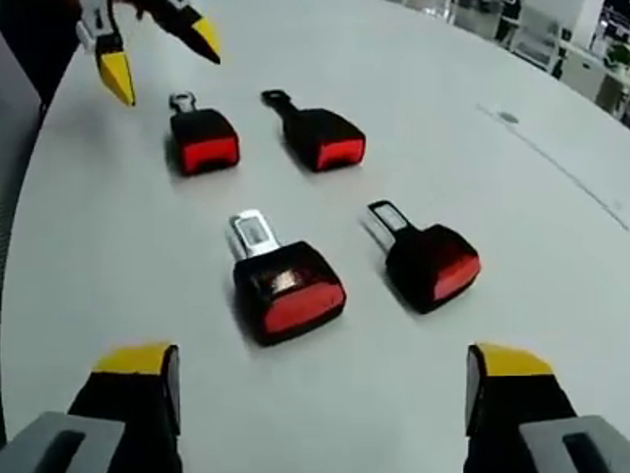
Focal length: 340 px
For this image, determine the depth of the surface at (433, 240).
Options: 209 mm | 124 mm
209 mm
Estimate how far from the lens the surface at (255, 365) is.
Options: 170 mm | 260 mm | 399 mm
170 mm
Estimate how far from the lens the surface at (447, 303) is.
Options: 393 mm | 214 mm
214 mm
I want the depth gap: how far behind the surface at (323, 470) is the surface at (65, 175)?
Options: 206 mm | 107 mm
107 mm
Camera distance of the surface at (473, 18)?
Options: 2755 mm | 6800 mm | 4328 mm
4328 mm
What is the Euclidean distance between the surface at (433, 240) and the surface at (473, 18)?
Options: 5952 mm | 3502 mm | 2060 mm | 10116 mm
5952 mm
